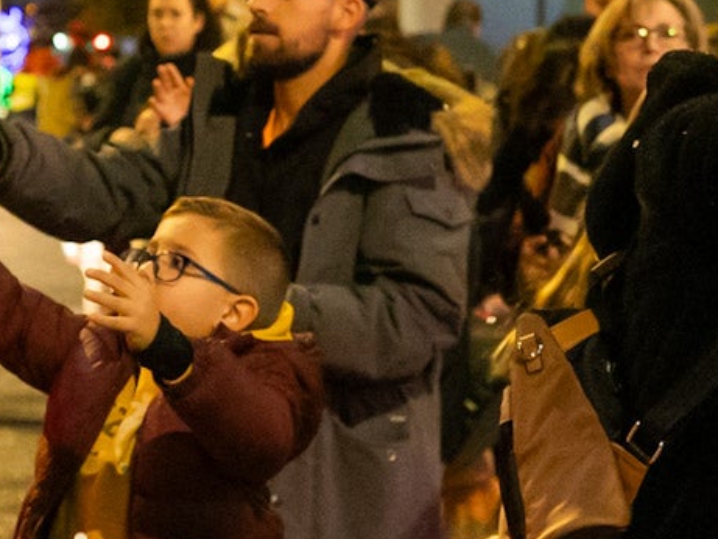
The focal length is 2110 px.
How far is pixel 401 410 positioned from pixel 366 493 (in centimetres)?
20

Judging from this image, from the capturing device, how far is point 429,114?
4758 mm

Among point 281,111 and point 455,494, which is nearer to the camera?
point 281,111

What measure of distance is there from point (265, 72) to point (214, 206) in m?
1.23

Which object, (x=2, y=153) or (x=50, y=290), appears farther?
(x=50, y=290)

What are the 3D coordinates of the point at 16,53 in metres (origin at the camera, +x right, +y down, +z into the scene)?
(-6.23, -3.94, 38.20)

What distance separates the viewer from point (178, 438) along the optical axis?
347cm

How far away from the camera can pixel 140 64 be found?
8794 millimetres

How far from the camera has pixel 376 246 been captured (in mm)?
4548

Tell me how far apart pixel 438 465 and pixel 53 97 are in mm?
13899

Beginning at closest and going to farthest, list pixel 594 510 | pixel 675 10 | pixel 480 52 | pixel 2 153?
pixel 594 510, pixel 2 153, pixel 675 10, pixel 480 52

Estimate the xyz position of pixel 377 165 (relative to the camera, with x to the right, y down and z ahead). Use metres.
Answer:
(0.04, -0.22, 4.55)

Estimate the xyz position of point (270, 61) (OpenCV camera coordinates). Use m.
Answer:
(-0.20, -0.46, 4.71)

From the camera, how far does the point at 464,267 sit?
476 centimetres

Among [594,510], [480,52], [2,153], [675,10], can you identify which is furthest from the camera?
[480,52]

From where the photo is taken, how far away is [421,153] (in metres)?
4.63

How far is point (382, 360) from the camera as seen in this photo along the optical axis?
14.8ft

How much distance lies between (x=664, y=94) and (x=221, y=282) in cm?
92

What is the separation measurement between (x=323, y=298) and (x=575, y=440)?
4.66 ft

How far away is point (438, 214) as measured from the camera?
4602 millimetres

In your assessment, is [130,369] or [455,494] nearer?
[130,369]

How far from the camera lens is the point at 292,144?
4.75 meters

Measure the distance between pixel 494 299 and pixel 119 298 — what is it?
4984 millimetres
